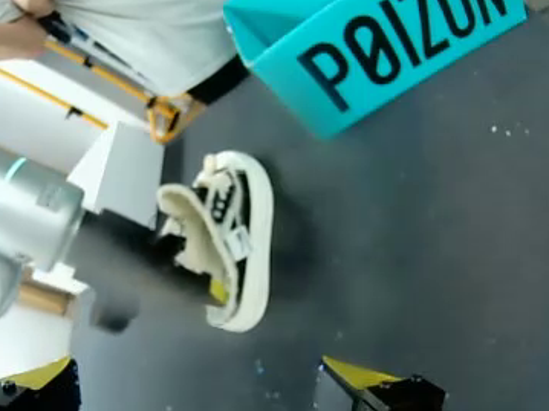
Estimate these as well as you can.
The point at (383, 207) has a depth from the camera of 343 millimetres.
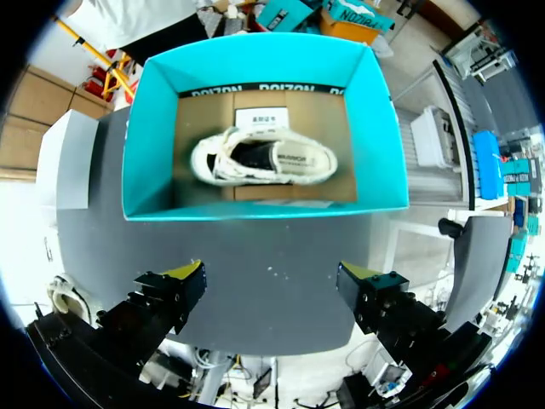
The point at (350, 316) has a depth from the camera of 352 millimetres.
